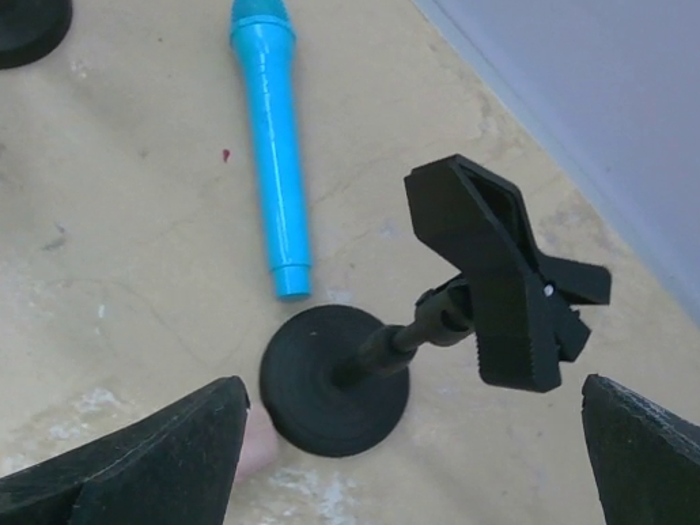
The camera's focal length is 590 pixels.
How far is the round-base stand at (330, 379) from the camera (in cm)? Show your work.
Physical size ≈ 10.8 cm
Edges: (296, 314), (368, 449)
Size in the image = sqrt((368 - 296)^2 + (449 - 314)^2) = 153 px
Depth = focal length * physical size / size in the image = 590 * 10.8 / 153 = 41.6 cm
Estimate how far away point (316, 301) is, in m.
0.44
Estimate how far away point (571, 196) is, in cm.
55.6
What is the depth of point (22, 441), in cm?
35.7
